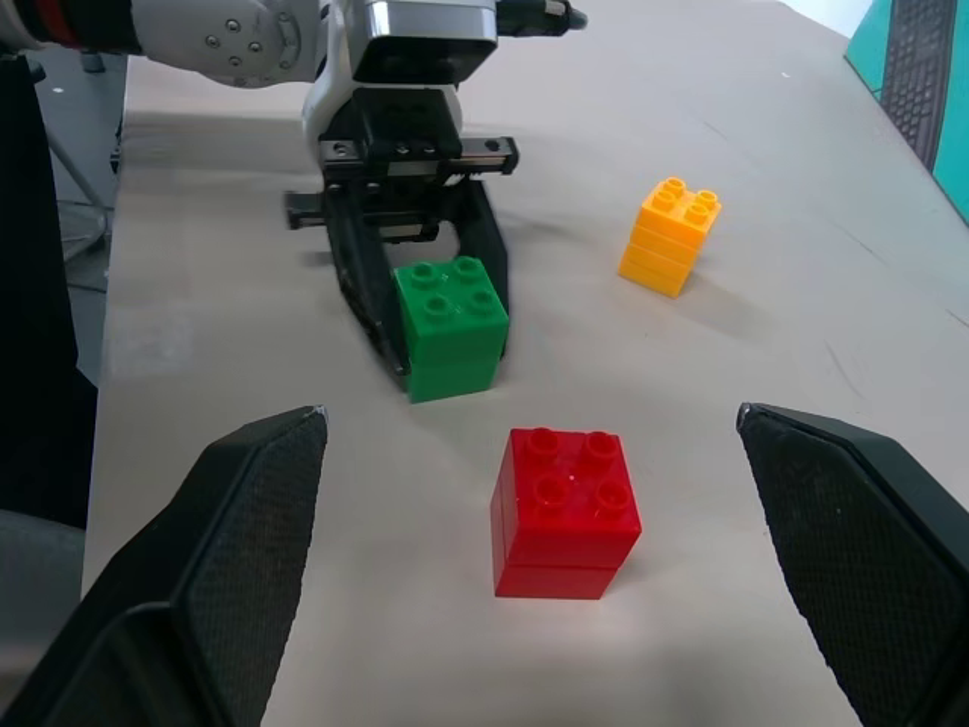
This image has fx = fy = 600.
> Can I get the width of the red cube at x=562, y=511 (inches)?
1.6
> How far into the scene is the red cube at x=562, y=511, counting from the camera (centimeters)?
14.5
